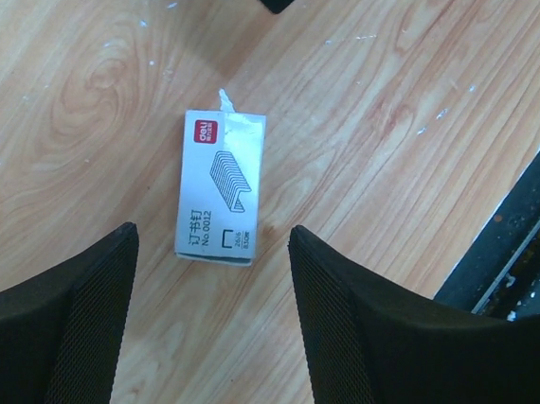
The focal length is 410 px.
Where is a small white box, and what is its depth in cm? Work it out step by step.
Location: (223, 143)
Edge pixels: (213, 261), (226, 112)
Span in pixels = sqrt((226 - 213)^2 + (261 - 112)^2) = 150 px
Real span ≈ 5.6 cm
Distance = focal length * real span / span in pixels = 410 * 5.6 / 150 = 15.3 cm
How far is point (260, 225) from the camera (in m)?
0.17
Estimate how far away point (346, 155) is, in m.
0.17
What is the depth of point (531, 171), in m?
0.17
